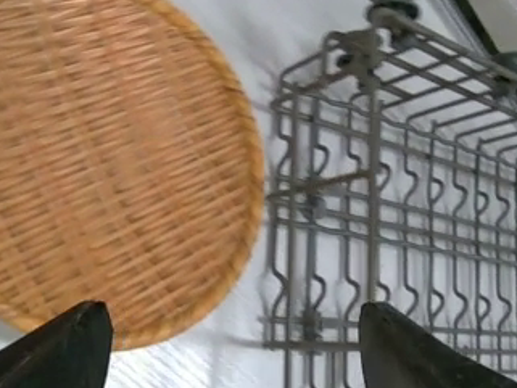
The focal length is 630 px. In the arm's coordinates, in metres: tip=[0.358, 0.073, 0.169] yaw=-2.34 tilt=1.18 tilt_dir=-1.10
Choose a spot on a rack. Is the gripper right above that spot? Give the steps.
Rack: pixel (446, 190)
Spot straight below the gripper: (21, 333)
Error right in the image ~ 0.305 m
Error up in the image ~ 0.112 m
Image right, in the arm's axes = (cos(yaw), sin(yaw)) = (cos(-2.34), sin(-2.34)) = (-0.696, -0.718)
Image up, in the arm's axes = (-sin(yaw), cos(yaw)) = (0.718, -0.696)
Move = error right * image right + error up * image up = 0.305 * (-0.696, -0.718) + 0.112 * (0.718, -0.696) = (-0.132, -0.297) m
Goal = tip + move = (0.358, 0.073) + (-0.132, -0.297) = (0.226, -0.224) m
Distance to move = sqrt((-0.132)**2 + (-0.297)**2) = 0.325 m
Lined up (within 0.02 m)? 0.325 >= 0.02, so no
